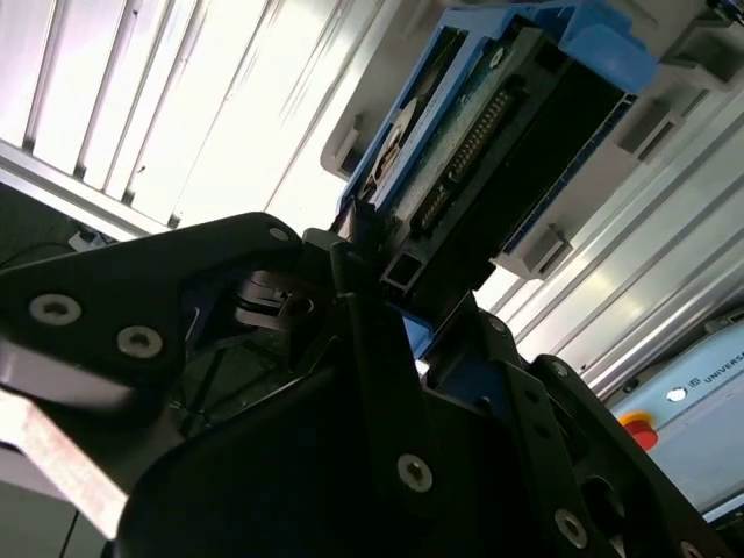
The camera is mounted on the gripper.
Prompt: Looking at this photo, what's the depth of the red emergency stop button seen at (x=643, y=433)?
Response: 41 centimeters.

